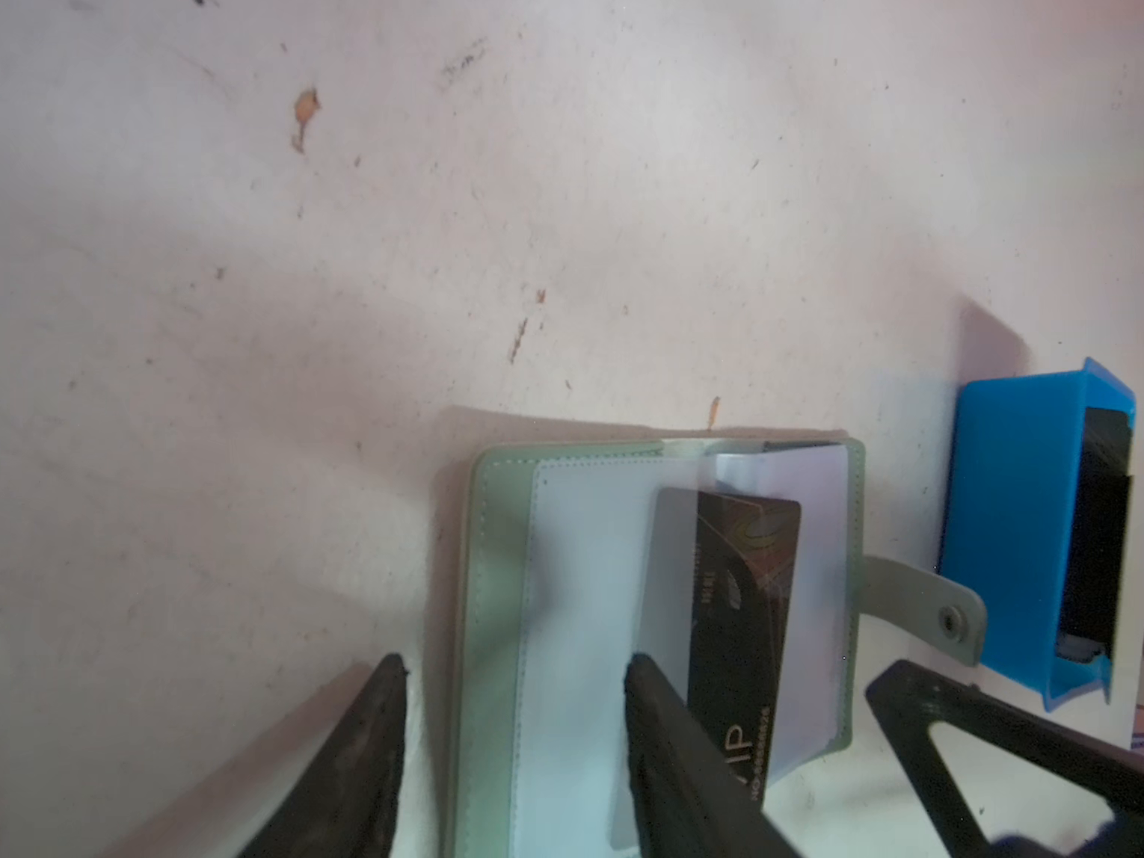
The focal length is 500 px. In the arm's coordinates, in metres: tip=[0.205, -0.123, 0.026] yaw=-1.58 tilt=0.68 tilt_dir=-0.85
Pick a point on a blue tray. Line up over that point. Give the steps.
Blue tray: at (1006, 520)
Where the gripper would land: (476, 656)
Gap right in the image: about 0.236 m
Gap up in the image: about 0.001 m
Image right, in the arm's axes = (cos(yaw), sin(yaw)) = (cos(-1.58), sin(-1.58)) = (-0.009, -1.000)
Image up, in the arm's axes = (-sin(yaw), cos(yaw)) = (1.000, -0.009)
Move = gap right * image right + gap up * image up = 0.236 * (-0.009, -1.000) + 0.001 * (1.000, -0.009) = (-0.001, -0.236) m
Goal = tip + move = (0.205, -0.123) + (-0.001, -0.236) = (0.204, -0.359) m
Length of the move = sqrt((-0.001)^2 + (-0.236)^2) = 0.236 m
Lined up to begin with (within 0.02 m)? 0.236 >= 0.02, so no
